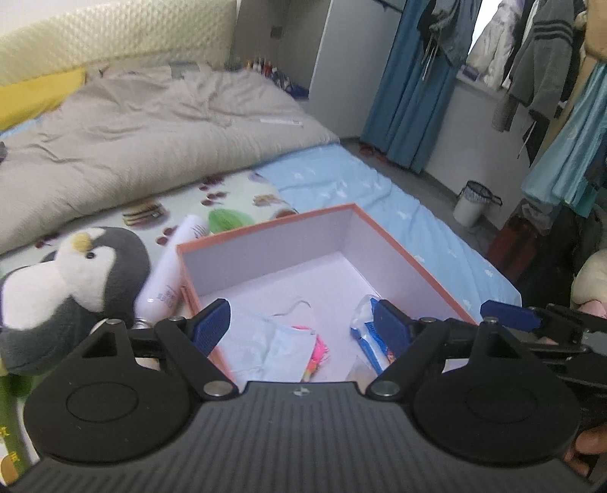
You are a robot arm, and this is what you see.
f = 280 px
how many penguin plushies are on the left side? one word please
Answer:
one
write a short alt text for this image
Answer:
a black gripper reaching toward an open box in a bedroom.
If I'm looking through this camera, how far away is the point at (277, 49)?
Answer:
Estimated at 180.3 centimeters.
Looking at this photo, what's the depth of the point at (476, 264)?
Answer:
That's 63.0 centimeters.
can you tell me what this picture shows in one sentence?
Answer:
a black robot gripper is held over an open box with a few small items in it, with a penguin plush beside it and a bed and hanging clothes in the background.
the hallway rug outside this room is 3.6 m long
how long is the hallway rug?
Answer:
3.6 m long
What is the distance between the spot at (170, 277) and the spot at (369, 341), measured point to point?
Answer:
Estimated: 30.9 centimeters.
